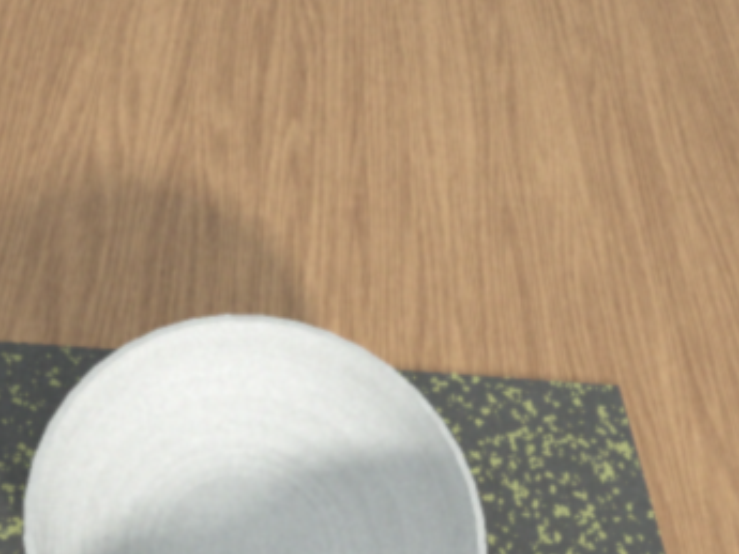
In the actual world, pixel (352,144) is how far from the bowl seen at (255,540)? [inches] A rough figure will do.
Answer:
9 inches.
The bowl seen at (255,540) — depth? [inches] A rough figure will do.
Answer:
13 inches.
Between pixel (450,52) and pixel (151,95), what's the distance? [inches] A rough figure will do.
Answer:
8 inches.
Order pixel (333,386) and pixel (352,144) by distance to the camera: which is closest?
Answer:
Pixel (333,386).
